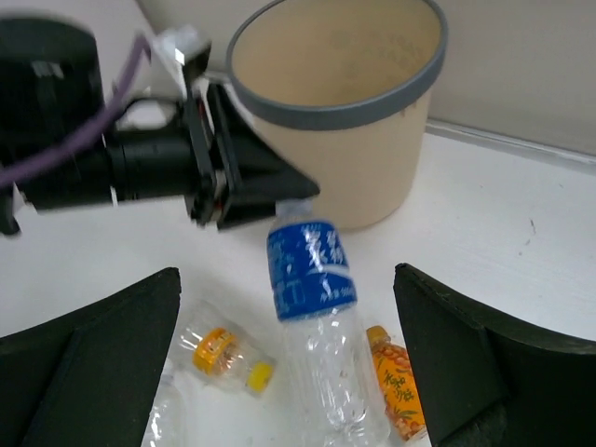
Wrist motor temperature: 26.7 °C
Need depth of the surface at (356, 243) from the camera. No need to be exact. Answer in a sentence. I'd say 54 centimetres.
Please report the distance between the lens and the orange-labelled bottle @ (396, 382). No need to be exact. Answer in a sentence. The depth is 38 centimetres.
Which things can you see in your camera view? I can see several plastic bottles, a round bin, and black gripper parts, including another gripper with a purple cable.
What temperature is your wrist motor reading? My wrist motor is reading 26.7 °C.
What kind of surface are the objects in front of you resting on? They are resting on a plain white surface.
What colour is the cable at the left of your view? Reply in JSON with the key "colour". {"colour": "purple"}
